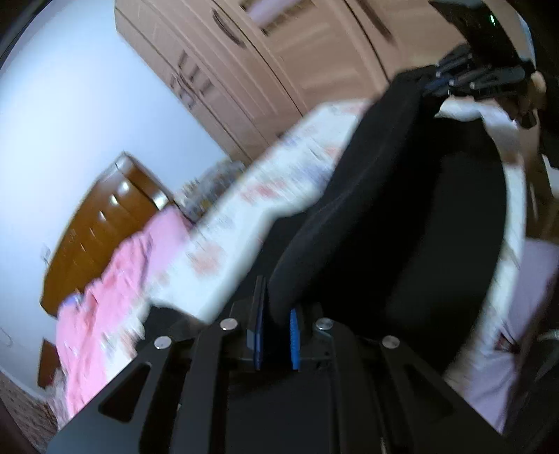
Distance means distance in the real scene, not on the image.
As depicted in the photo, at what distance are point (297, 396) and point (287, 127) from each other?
3.185 ft

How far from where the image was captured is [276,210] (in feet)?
1.342

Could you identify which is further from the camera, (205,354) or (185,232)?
(185,232)

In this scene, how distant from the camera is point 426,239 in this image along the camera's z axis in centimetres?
17.2

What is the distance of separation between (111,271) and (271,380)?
57.72 inches

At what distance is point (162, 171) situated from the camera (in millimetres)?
1577

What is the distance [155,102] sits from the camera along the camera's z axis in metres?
1.329

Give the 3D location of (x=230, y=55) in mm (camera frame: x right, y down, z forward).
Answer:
(-200, -734, 668)

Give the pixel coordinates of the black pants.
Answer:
[401,209]

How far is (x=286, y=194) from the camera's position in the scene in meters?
0.421

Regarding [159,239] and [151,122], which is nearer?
[159,239]

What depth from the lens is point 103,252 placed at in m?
1.297

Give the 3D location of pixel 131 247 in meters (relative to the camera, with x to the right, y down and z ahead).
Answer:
(-0.932, 0.102, 1.149)

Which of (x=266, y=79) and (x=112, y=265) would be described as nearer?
(x=266, y=79)

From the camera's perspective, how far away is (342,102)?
581 mm

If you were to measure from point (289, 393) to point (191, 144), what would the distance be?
188.4 centimetres

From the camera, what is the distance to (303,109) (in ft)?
2.389

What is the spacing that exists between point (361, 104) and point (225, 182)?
116.0cm
